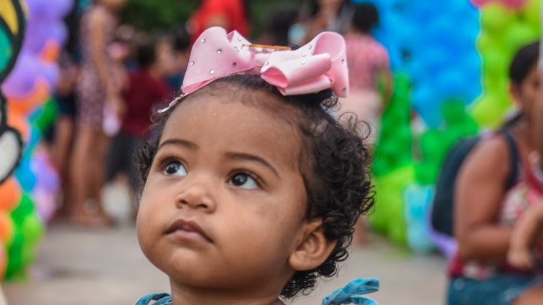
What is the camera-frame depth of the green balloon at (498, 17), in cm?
781.2
